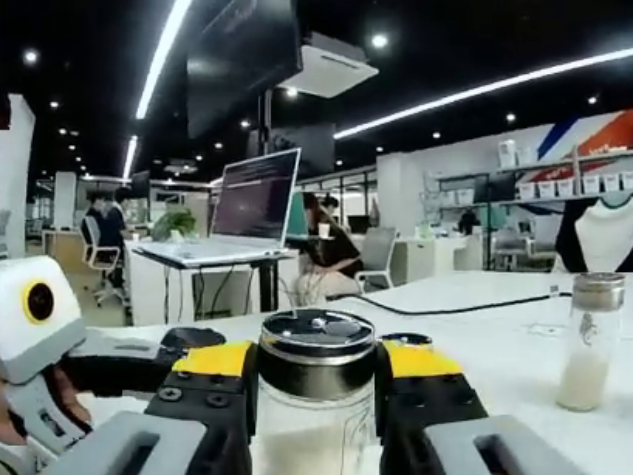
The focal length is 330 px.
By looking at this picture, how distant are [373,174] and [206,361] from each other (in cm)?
622.4

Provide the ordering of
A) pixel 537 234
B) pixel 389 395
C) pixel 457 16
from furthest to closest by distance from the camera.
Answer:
pixel 537 234 > pixel 457 16 > pixel 389 395

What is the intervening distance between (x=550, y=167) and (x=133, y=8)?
5.734 m

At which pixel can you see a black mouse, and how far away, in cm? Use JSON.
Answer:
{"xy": [192, 336], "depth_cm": 40.3}

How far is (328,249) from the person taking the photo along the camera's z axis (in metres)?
2.350

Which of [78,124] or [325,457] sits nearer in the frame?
[325,457]

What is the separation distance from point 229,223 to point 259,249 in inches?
8.57

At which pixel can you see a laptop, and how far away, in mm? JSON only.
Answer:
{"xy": [256, 211], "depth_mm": 809}

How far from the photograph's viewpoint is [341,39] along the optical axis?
3.099 meters

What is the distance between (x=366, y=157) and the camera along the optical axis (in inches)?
233.85

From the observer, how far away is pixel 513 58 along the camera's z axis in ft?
9.870

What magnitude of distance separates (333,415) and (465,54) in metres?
4.146

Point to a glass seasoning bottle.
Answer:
(313, 423)

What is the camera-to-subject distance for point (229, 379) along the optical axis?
0.084m

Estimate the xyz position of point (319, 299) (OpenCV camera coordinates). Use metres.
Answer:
(0.018, 0.373, 1.941)

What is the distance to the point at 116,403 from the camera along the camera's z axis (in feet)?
0.799

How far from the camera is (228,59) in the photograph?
773 millimetres

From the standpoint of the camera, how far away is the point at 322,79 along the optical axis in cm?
318.8

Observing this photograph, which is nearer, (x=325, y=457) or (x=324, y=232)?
(x=325, y=457)

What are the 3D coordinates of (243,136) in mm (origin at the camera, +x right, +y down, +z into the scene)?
(-1188, -1615, 5034)
